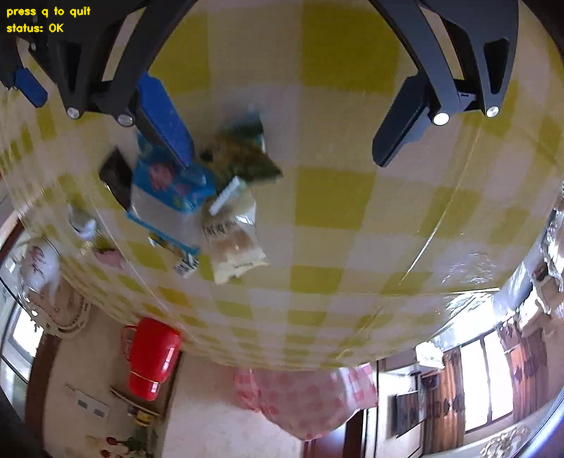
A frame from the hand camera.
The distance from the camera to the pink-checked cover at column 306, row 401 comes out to eighty-two centimetres.
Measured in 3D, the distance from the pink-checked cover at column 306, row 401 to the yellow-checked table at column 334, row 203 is one hundred ten centimetres.
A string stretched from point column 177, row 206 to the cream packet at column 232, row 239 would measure five centimetres.
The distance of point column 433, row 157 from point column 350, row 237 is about ten centimetres.
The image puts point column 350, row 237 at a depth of nineteen centimetres.
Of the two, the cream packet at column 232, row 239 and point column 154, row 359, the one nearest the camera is the cream packet at column 232, row 239.
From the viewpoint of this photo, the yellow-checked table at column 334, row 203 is seventeen centimetres away.
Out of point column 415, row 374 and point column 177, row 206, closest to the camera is point column 177, row 206.
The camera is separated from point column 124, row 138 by fourteen centimetres.
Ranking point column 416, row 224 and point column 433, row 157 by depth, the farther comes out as point column 416, row 224.
